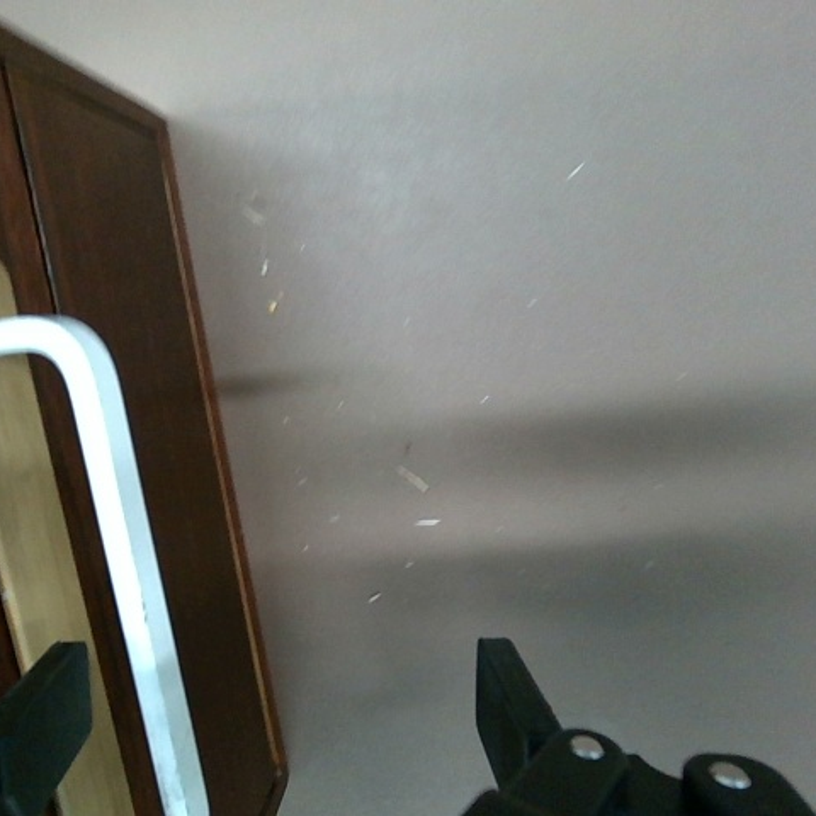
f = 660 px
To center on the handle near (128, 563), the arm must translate left.
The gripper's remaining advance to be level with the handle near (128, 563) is 1.0 centimetres.
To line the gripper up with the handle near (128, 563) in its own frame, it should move 4.2 centimetres left and 2.3 centimetres up.
